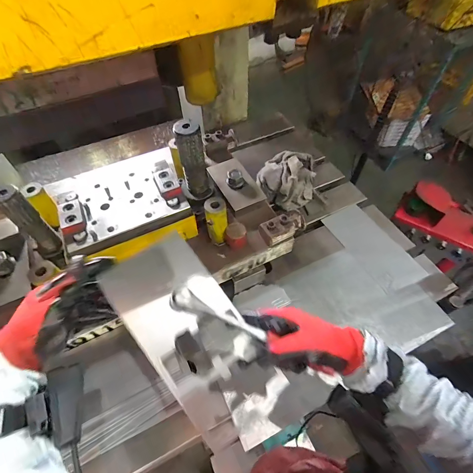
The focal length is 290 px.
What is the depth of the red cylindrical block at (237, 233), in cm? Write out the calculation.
Endpoints: (235, 220), (235, 249)
Actual size ≈ 5.7 cm
Apparent size = 249 − 220 = 29 px
Distance = focal length × actual size ÷ apparent size = 290 × 5.7 ÷ 29 = 57.0 cm
